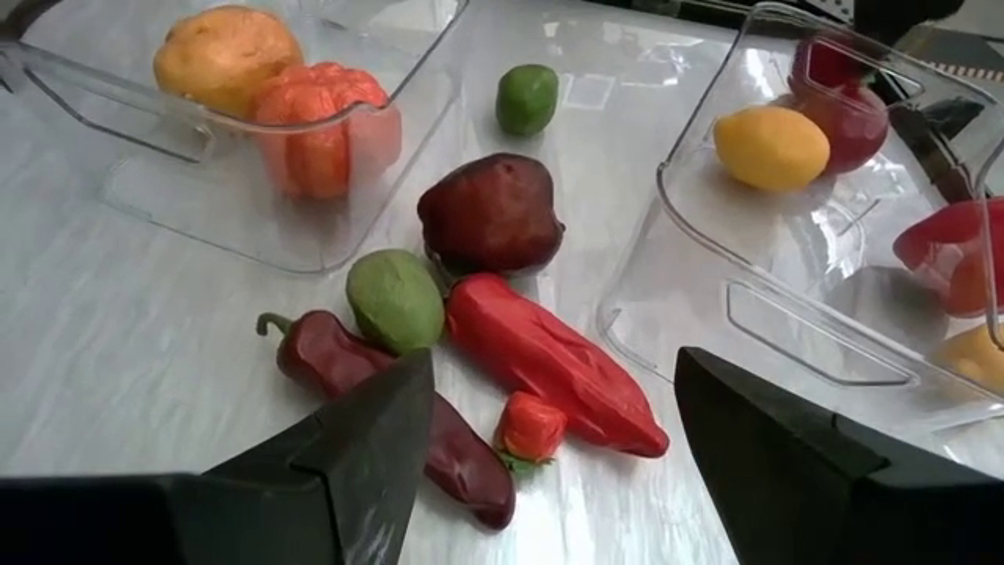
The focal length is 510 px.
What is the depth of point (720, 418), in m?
0.09
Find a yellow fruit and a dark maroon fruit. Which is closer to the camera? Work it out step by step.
Yellow fruit: pixel (769, 146), depth ≈ 34.6 cm
Dark maroon fruit: pixel (490, 212), depth ≈ 24.9 cm
Compare the depths: 24.9 < 34.6
Closer to the camera: dark maroon fruit
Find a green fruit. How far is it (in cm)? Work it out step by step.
Pixel: (396, 298)
Opposite edges: (355, 315), (441, 286)
Apparent span = √((441 − 355)² + (315 − 286)²) = 91 px
Real span ≈ 4.2 cm
Distance from the camera = focal length × real span / apparent span = 510 × 4.2 / 91 = 23.5 cm
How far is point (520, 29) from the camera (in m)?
0.46
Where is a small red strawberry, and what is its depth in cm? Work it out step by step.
Pixel: (531, 427)
Opposite edges: (513, 470), (542, 402)
Apparent span = √((542 − 513)² + (470 − 402)²) = 74 px
Real span ≈ 3.2 cm
Distance from the camera = focal length × real span / apparent span = 510 × 3.2 / 74 = 22.1 cm
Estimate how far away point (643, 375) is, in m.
0.28
